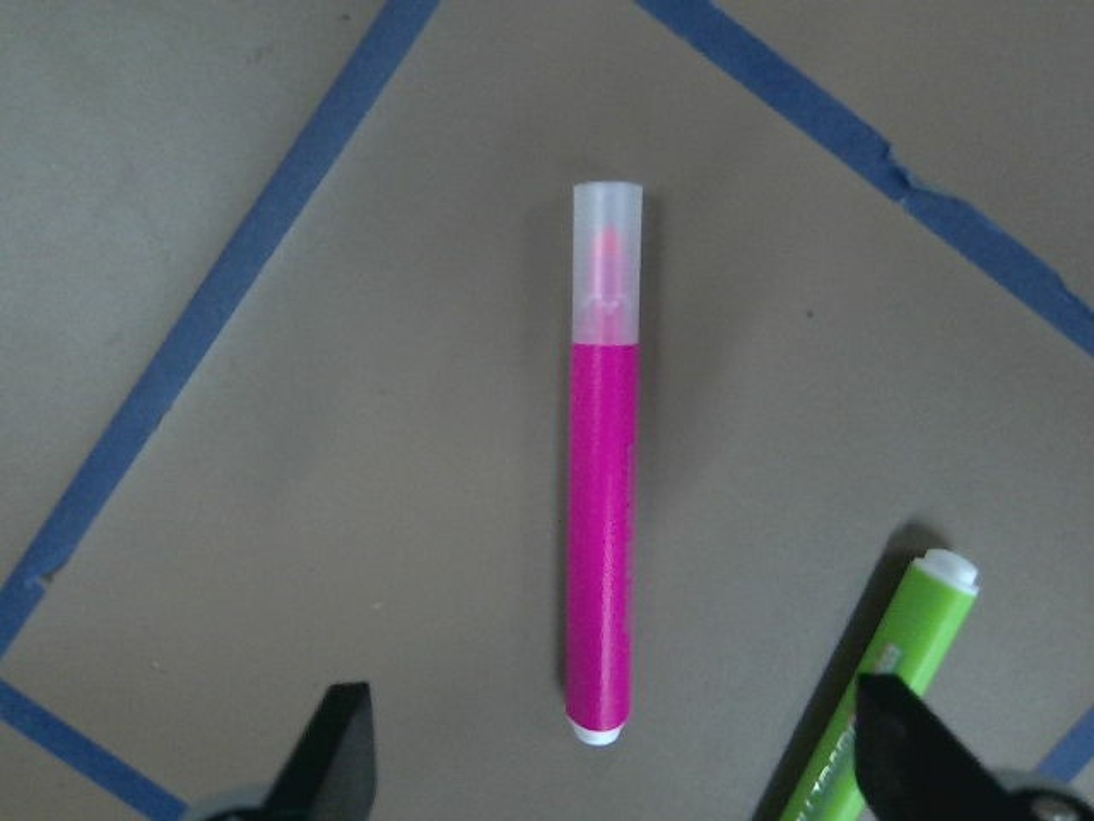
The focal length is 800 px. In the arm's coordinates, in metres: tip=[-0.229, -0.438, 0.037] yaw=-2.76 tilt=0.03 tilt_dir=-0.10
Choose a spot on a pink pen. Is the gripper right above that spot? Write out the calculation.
Pink pen: at (599, 532)
Going straight down, the gripper lands at: (603, 639)
Gap right in the image ≈ -0.001 m
Gap up in the image ≈ 0.026 m
Image right, in the arm's axes = (cos(yaw), sin(yaw)) = (cos(-2.76), sin(-2.76)) = (-0.928, -0.372)
Image up, in the arm's axes = (-sin(yaw), cos(yaw)) = (0.372, -0.928)
Move = gap right × image right + gap up × image up = -0.001 × (-0.928, -0.372) + 0.026 × (0.372, -0.928) = (0.011, -0.024) m
Target = tip + move = (-0.229, -0.438) + (0.011, -0.024) = (-0.218, -0.462) m
Length of the move = √(0.011² + (-0.024)²) = 0.026 m
Lined up (within 0.02 m)? 0.026 ≥ 0.02, so no
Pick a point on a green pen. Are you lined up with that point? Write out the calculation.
Green pen: at (920, 626)
Going straight down, the gripper lands at: (603, 639)
Gap right in the image ≈ 0.072 m
Gap up in the image ≈ 0.003 m
Image right, in the arm's axes = (cos(yaw), sin(yaw)) = (cos(-2.76), sin(-2.76)) = (-0.928, -0.372)
Image up, in the arm's axes = (-sin(yaw), cos(yaw)) = (0.372, -0.928)
Move = gap right × image right + gap up × image up = 0.072 × (-0.928, -0.372) + 0.003 × (0.372, -0.928) = (-0.066, -0.030) m
Target = tip + move = (-0.229, -0.438) + (-0.066, -0.030) = (-0.295, -0.468) m
Length of the move = √((-0.066)² + (-0.030)²) = 0.072 m
Lined up (within 0.02 m)? 0.072 ≥ 0.02, so no
